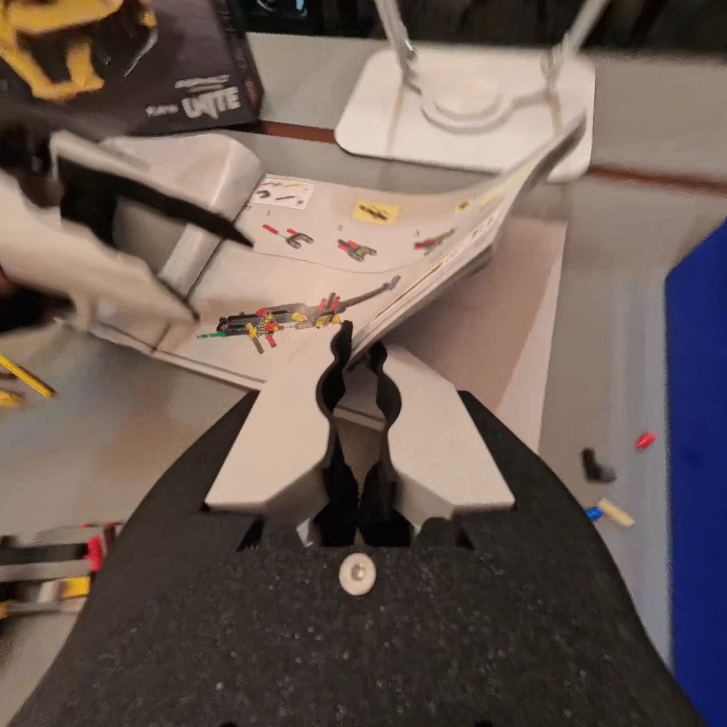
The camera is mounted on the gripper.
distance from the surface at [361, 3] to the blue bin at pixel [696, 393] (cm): 219
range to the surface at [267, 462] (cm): 7
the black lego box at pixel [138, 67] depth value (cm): 27
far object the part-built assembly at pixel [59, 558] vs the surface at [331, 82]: surface at [331, 82]
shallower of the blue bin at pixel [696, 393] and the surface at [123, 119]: blue bin at pixel [696, 393]
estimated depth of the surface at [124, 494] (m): 0.19
